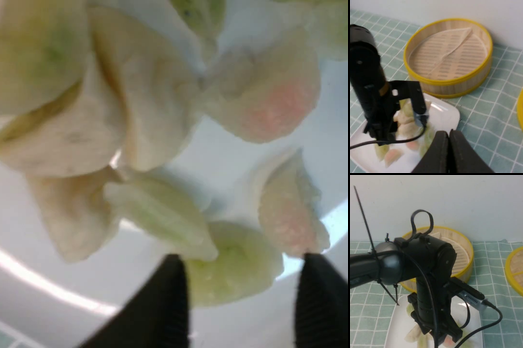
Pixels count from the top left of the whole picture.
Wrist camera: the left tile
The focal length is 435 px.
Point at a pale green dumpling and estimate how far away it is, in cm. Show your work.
Location: (234, 266)
Edges: (226, 221), (239, 300)
Size in pixels = √((239 - 226)² + (300 - 221)²) = 80 px
True size ≈ 3.4 cm
Distance = focal length × true size / size in pixels = 435 × 3.4 / 80 = 18.5 cm
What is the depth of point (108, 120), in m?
0.114
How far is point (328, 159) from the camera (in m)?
0.165
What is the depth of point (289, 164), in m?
0.164
